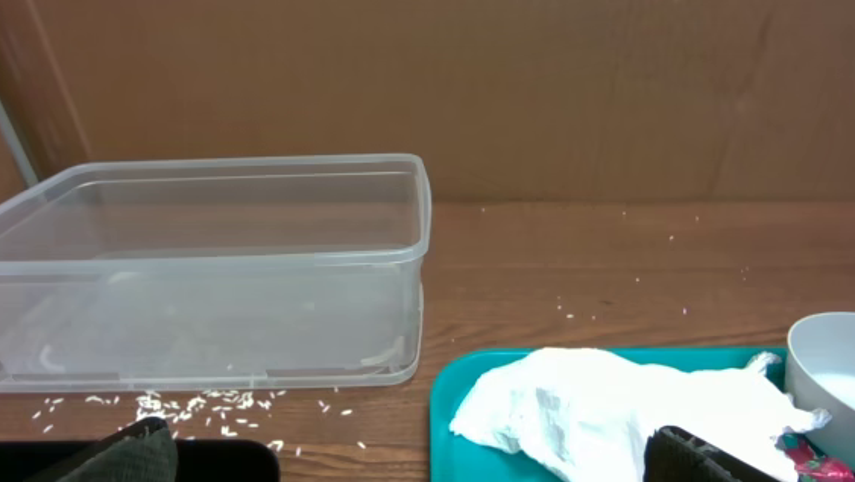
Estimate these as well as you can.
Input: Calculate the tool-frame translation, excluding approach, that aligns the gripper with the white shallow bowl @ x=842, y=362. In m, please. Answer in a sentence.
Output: The gripper should go 0.28 m to the right and 0.12 m down.
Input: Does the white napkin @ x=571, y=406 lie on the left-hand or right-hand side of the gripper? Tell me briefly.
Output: Right.
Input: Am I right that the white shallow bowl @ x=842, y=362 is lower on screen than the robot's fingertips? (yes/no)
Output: No.
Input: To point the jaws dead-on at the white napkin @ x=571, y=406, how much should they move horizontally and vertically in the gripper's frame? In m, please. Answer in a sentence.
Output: Aligning the claw with the white napkin @ x=571, y=406 in the gripper frame takes 0.08 m to the right and 0.11 m down.
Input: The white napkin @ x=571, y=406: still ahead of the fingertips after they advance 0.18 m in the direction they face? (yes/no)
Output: No
